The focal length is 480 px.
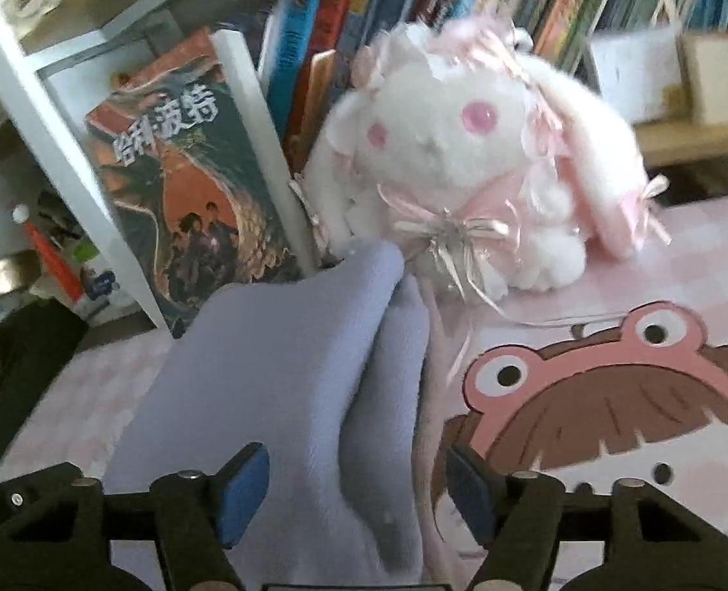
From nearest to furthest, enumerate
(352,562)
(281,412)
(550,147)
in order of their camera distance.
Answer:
1. (352,562)
2. (281,412)
3. (550,147)

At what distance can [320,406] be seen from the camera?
0.596 ft

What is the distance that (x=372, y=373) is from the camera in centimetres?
20.4

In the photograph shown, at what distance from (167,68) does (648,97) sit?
369 mm

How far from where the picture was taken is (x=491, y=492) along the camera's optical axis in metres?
0.09

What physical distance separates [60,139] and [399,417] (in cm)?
38.6

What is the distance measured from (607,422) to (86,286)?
1.868 feet

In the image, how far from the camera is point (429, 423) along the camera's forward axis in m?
0.24

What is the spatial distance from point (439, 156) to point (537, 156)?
0.175 ft

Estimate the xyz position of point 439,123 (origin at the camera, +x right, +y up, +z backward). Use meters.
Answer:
(0.040, 0.092, -0.245)

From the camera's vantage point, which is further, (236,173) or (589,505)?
(236,173)

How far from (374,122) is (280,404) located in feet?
0.55

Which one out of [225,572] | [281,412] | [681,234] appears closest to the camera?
[225,572]

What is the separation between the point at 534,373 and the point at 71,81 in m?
0.48

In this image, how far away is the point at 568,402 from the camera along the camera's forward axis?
0.711ft

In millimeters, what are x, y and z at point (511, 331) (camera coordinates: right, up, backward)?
(86, -20, -272)

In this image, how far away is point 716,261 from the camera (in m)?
0.24

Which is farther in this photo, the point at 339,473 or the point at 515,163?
the point at 515,163

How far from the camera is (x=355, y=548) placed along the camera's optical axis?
13.0cm

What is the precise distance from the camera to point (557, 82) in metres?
0.24

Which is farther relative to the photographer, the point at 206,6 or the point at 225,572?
the point at 206,6

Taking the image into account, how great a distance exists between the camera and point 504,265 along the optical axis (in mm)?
277

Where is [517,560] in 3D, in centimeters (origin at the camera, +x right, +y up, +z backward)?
(2.3, -3.9, -6.1)
